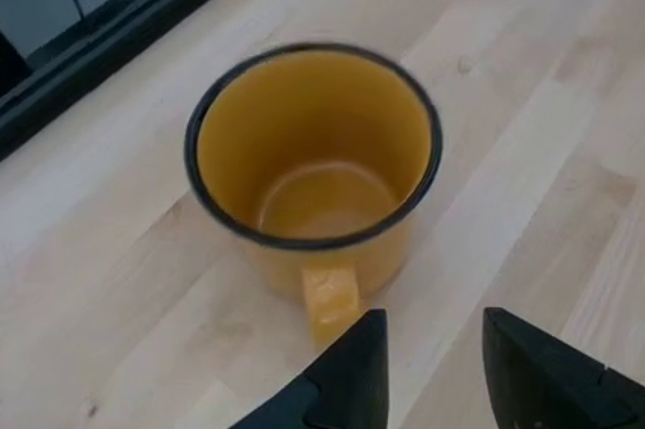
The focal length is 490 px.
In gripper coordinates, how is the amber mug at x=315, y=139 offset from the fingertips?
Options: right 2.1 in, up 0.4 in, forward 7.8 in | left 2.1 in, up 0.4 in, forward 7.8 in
left 2.1 in, up 0.4 in, forward 7.8 in
